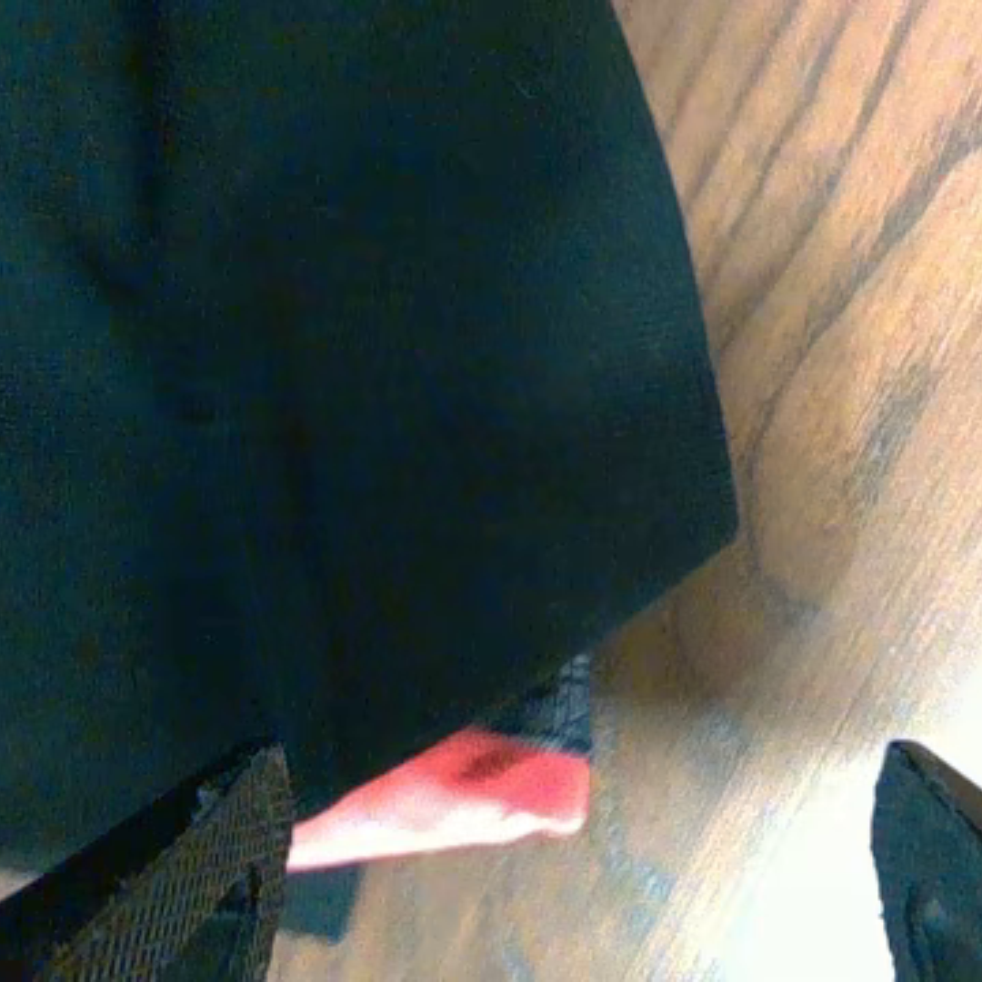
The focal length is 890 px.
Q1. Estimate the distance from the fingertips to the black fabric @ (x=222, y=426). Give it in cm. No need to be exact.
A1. That's about 7 cm.

